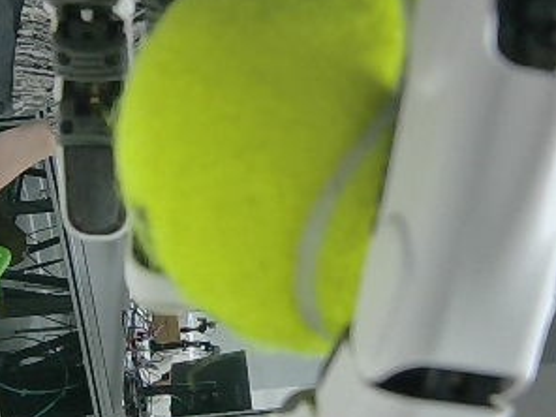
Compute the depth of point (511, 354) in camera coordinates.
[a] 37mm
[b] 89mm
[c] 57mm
[b]
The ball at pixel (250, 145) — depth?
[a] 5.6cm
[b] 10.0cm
[b]
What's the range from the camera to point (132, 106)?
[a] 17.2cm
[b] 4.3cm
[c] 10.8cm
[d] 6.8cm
[c]
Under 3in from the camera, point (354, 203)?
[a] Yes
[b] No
[b]
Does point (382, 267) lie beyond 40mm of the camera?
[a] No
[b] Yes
[b]
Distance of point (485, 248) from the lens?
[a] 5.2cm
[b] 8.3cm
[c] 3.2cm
[b]
